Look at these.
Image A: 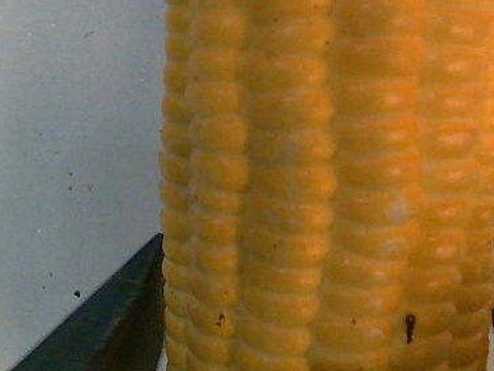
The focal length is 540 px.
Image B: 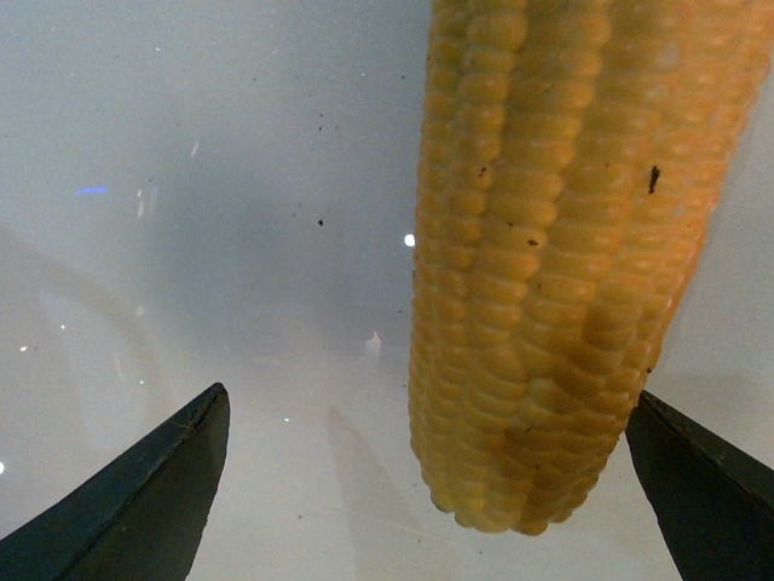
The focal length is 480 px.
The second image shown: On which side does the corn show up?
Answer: Right
